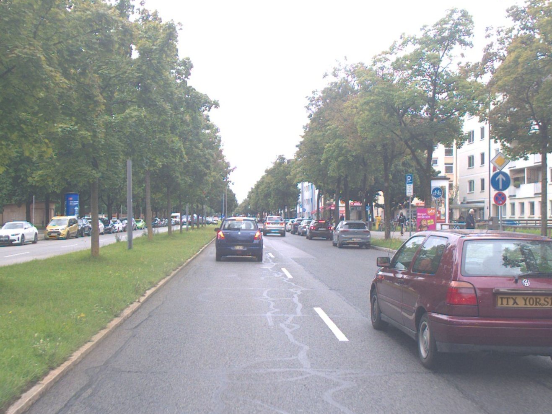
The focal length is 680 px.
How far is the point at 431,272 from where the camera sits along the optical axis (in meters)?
7.31

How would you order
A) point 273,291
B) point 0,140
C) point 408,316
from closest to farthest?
point 408,316 → point 0,140 → point 273,291

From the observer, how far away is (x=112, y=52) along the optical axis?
10812 mm

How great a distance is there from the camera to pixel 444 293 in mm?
6638

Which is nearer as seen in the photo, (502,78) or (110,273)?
(110,273)

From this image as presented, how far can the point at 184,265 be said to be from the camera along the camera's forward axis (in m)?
20.0

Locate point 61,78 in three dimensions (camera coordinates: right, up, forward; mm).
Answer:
(-2962, 1698, 9283)

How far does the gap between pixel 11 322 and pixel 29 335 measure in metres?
0.98

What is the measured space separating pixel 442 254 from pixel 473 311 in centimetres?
119

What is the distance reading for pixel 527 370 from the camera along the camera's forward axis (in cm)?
689

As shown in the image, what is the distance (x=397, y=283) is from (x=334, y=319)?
2.00 meters

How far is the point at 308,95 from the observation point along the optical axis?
2203 inches

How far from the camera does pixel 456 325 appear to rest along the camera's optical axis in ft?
20.5

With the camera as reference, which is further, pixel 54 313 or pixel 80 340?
pixel 54 313

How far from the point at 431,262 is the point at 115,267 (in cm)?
1146

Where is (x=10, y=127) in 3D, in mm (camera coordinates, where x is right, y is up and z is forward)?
(-4670, 1328, 11779)

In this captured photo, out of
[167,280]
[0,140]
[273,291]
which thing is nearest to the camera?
[0,140]

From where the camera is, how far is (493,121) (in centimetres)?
1988

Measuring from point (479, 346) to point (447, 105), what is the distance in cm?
2412

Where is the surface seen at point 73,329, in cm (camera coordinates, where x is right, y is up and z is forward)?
(-229, -133, 761)

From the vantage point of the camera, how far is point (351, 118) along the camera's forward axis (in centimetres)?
3604

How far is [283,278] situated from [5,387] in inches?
470

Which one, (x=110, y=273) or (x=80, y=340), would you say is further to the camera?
(x=110, y=273)
